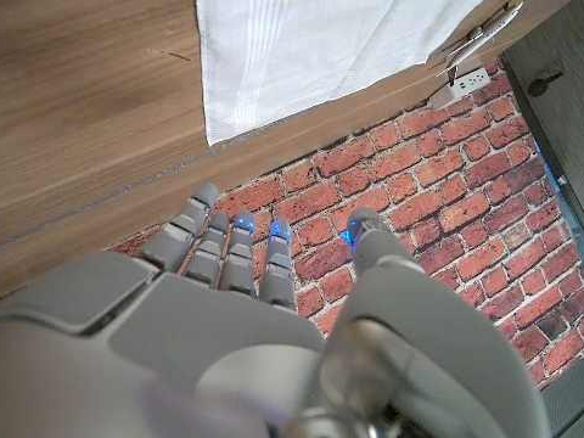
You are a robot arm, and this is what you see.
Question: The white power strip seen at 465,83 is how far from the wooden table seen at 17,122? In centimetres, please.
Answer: 96.3

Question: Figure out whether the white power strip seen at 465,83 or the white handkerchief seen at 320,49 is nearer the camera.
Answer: white handkerchief

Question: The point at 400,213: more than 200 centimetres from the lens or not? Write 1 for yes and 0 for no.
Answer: 0

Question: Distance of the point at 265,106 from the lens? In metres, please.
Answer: 0.349

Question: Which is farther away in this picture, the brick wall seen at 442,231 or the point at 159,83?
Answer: brick wall seen at 442,231

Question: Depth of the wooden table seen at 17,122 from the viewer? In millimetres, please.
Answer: 175

